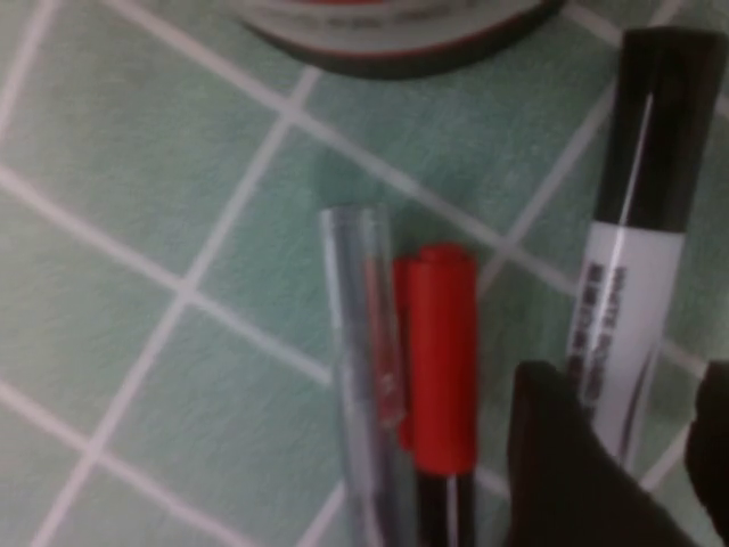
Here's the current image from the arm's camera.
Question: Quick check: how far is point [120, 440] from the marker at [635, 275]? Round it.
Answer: Around 10 centimetres.

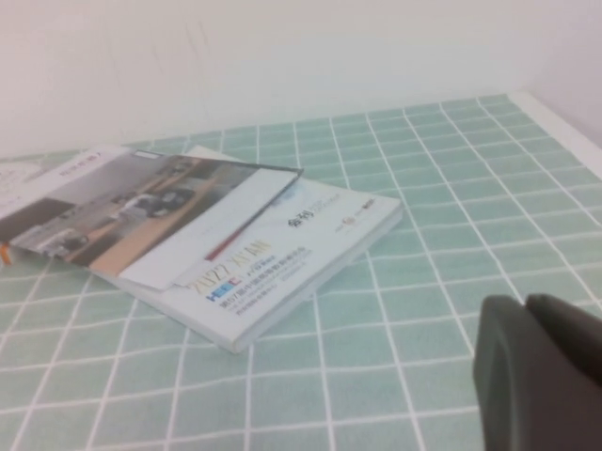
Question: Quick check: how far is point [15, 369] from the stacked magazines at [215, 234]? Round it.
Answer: Around 19 centimetres.

